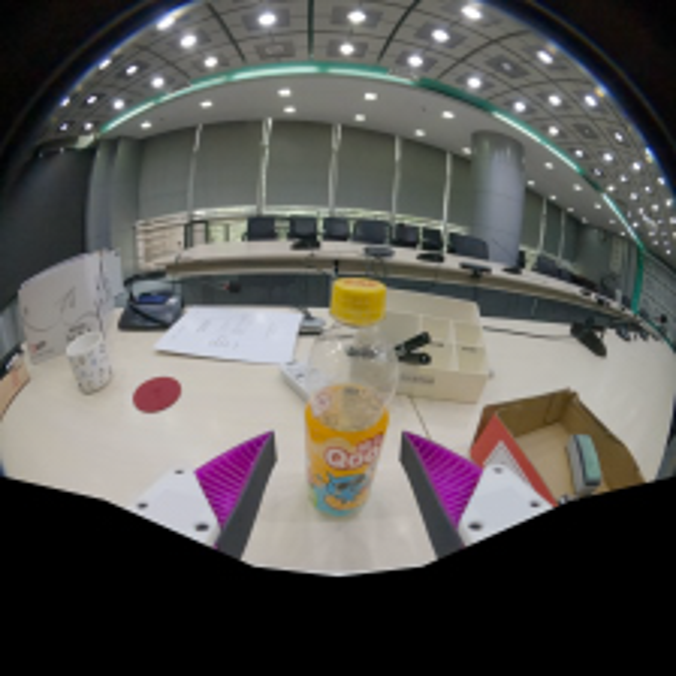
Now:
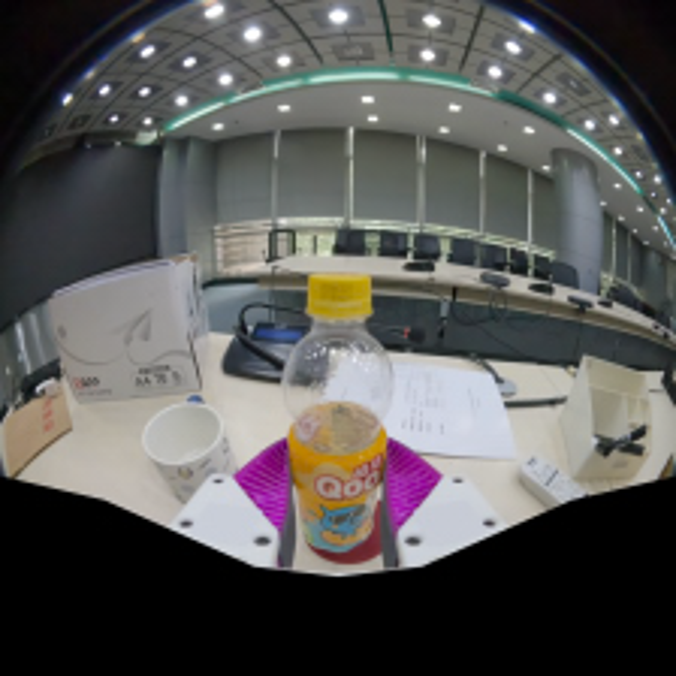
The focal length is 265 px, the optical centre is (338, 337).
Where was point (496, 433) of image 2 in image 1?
[278, 347]
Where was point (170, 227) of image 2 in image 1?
[97, 227]
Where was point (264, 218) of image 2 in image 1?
[181, 211]
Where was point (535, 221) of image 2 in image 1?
[452, 201]
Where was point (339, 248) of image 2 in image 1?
[249, 236]
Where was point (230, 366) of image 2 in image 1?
[122, 324]
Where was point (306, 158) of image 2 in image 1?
[223, 150]
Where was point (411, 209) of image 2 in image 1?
[324, 195]
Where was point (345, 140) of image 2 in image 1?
[262, 131]
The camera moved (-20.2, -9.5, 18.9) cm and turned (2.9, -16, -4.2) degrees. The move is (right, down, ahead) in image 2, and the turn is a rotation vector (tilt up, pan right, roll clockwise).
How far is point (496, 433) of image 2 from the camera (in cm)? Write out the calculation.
In image 1: (278, 347)
Lens distortion: too large to triangulate
Depth ≈ 30.9 cm
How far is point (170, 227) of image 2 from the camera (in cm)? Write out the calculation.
In image 1: (97, 227)
Lens distortion: too large to triangulate
Depth ≈ 344.2 cm
